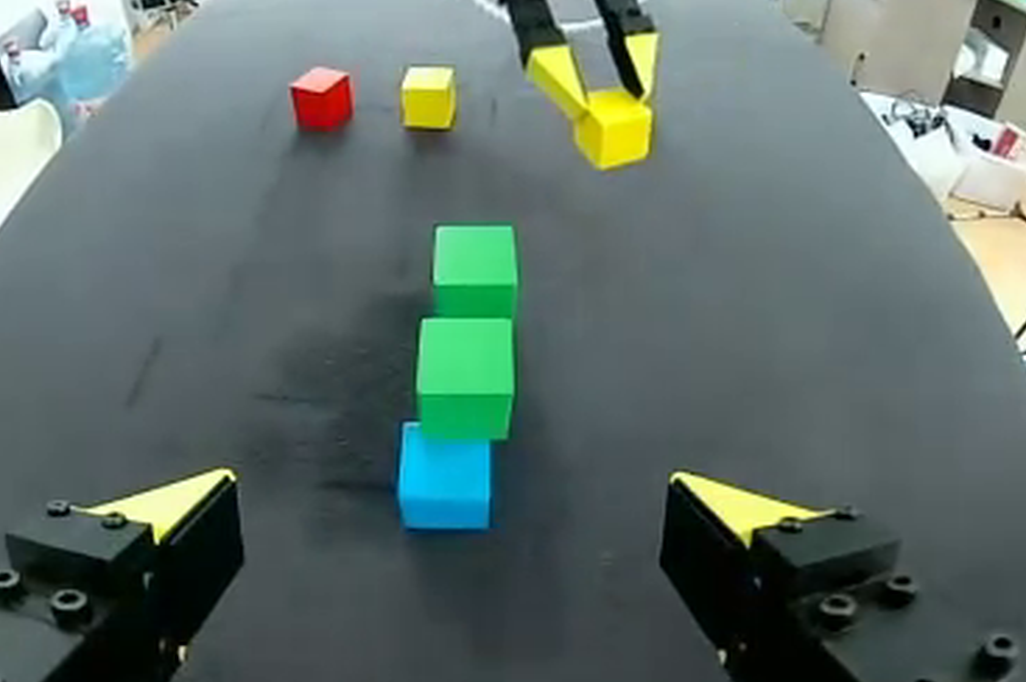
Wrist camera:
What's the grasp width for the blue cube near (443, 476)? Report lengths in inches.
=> Approx. 1.2 inches
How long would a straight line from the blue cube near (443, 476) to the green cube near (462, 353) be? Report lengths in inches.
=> Approx. 1.7 inches
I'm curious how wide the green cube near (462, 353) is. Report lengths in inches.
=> Approx. 1.2 inches
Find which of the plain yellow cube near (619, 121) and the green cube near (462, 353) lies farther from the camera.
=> The plain yellow cube
